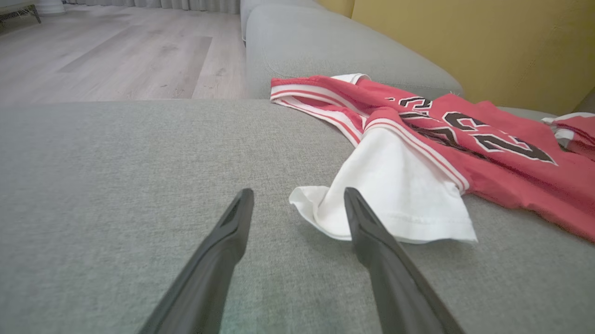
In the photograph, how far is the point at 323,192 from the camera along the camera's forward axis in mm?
141

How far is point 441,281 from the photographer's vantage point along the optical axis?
0.125m

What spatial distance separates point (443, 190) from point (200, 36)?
2.252 meters

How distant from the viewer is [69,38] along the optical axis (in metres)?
1.497

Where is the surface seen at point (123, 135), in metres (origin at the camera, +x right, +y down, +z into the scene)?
(-0.156, -0.038, 0.200)

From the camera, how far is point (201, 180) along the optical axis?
162 mm

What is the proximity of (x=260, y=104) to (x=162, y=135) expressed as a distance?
11.9 cm

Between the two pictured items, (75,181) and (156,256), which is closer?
(156,256)

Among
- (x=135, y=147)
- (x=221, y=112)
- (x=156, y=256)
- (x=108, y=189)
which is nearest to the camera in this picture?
(x=156, y=256)

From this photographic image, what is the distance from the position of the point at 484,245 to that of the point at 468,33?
0.765 meters

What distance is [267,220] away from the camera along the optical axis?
0.141m

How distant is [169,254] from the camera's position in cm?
12.0

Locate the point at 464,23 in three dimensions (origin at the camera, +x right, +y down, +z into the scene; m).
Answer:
(0.487, -0.452, 0.639)

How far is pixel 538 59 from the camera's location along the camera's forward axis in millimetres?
493

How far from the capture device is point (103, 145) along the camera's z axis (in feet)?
0.612

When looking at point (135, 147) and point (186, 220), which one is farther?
point (135, 147)

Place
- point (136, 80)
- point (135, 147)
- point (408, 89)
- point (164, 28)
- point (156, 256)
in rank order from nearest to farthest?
point (156, 256) → point (135, 147) → point (408, 89) → point (136, 80) → point (164, 28)

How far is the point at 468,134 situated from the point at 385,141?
0.113 m

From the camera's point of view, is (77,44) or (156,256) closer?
(156,256)

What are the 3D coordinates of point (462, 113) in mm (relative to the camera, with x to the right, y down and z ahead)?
(197, -77, 269)

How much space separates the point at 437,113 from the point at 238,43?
1949 millimetres

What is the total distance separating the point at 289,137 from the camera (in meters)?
0.217

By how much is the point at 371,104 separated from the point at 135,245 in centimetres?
25.8
